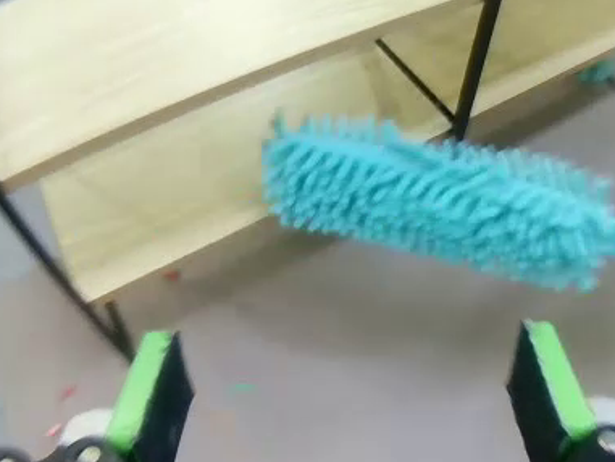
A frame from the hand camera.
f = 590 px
The camera sees the point at (407, 257) at a depth of 691 mm.
The picture puts the point at (108, 115) at a depth of 365 mm.
Of the point at (339, 370) and the point at (467, 88), nearest the camera position is the point at (467, 88).
